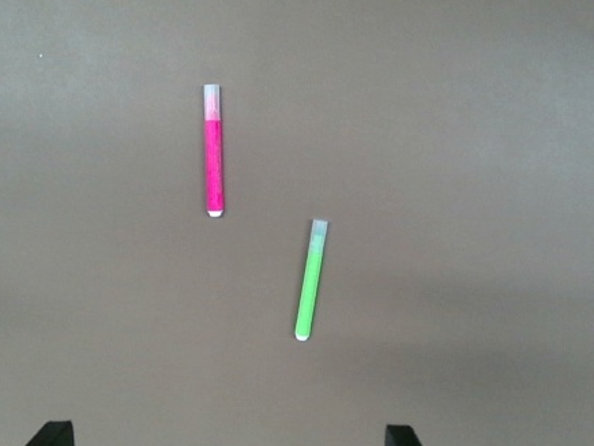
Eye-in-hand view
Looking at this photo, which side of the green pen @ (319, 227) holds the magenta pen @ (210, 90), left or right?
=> left
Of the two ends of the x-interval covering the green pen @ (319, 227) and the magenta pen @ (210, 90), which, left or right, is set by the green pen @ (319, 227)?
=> right
